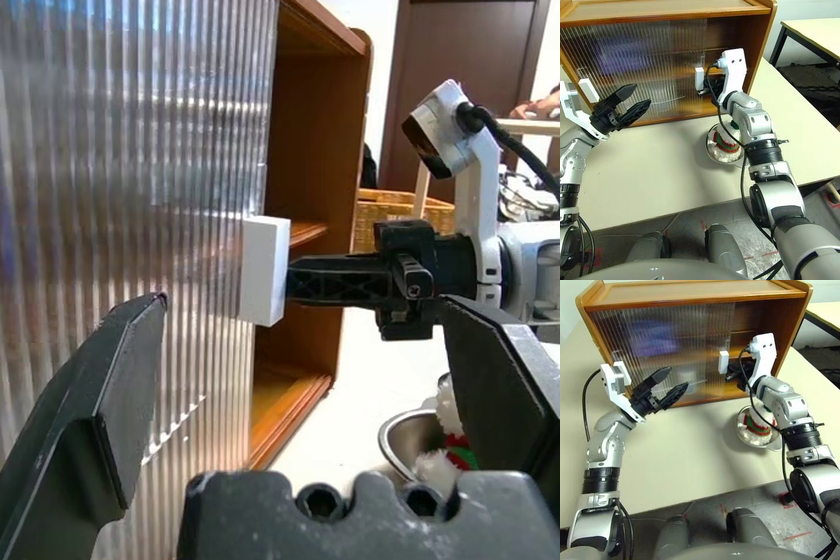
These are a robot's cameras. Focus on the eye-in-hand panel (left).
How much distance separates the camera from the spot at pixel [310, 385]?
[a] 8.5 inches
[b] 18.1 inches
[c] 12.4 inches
b
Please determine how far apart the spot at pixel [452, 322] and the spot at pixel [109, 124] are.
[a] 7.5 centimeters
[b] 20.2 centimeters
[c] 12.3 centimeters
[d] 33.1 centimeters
c
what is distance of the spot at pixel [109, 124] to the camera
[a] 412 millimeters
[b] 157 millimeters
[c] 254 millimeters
b
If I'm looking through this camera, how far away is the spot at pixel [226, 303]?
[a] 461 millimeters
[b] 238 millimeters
b
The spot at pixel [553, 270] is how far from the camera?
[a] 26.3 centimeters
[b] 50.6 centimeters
a
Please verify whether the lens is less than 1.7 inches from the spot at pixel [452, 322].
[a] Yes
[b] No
b
